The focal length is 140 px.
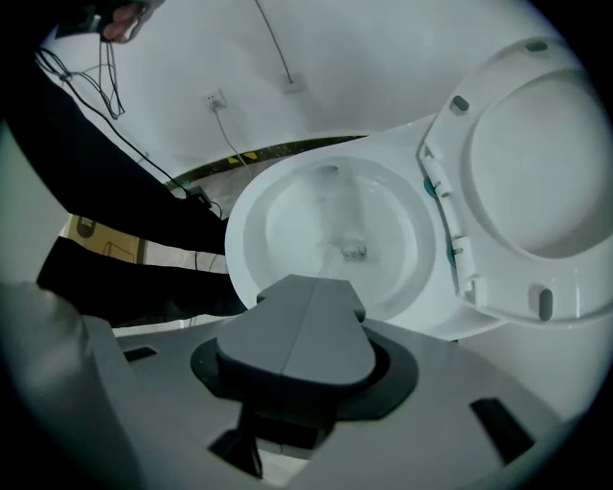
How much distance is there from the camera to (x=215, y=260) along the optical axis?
0.65m

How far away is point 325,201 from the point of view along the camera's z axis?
0.36 m

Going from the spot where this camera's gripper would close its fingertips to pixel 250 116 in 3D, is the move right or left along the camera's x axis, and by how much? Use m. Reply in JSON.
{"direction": "left", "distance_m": 0.252}

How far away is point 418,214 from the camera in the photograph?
259 millimetres

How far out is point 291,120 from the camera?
22.49 inches

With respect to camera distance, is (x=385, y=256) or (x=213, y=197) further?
(x=213, y=197)

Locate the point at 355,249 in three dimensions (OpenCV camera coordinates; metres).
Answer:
(0.172, 0.019, 0.498)

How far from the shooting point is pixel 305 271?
0.36m

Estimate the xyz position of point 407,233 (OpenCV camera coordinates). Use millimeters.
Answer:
(228, -22, 291)

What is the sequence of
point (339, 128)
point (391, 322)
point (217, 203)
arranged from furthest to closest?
1. point (217, 203)
2. point (339, 128)
3. point (391, 322)

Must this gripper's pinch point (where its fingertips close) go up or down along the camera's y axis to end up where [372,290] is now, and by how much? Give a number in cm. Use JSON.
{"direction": "down", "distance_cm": 5.0}

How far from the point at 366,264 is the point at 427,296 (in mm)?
206

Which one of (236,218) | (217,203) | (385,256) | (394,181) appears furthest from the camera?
(217,203)

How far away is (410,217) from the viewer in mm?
283

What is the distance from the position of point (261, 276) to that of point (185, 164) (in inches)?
36.31

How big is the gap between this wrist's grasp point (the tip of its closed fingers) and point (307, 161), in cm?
27.3

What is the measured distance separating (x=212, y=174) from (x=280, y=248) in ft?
2.75

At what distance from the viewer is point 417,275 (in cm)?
23.8

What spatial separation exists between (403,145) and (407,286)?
30.5cm

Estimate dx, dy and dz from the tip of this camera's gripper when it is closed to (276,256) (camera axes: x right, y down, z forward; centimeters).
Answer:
(-6.0, -2.5, 20.4)

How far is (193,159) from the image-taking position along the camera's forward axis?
0.64m

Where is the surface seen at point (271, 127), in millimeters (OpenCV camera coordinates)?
(-175, -572, 593)

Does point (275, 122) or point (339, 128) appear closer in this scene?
point (275, 122)

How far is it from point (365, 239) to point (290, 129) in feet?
2.13

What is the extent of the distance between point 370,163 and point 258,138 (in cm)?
65.1

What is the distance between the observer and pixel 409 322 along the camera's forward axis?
0.19 m

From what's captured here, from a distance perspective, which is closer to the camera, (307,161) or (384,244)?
(307,161)
